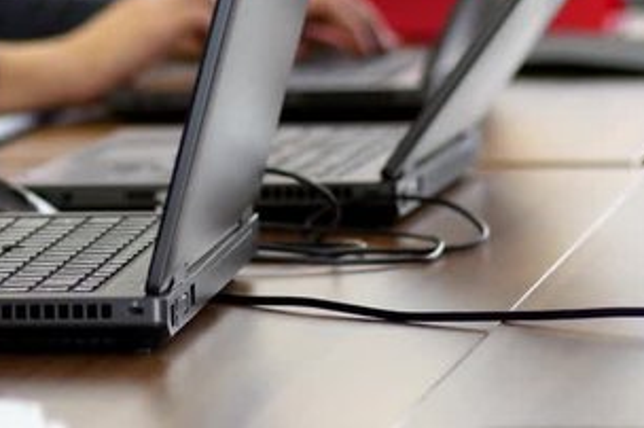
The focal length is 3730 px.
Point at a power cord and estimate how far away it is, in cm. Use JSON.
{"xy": [359, 240], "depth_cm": 213.5}
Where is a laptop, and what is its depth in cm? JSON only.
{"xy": [416, 145], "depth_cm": 222.4}
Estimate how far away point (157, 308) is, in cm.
185.4
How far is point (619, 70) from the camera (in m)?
2.903
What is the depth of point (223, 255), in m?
1.968
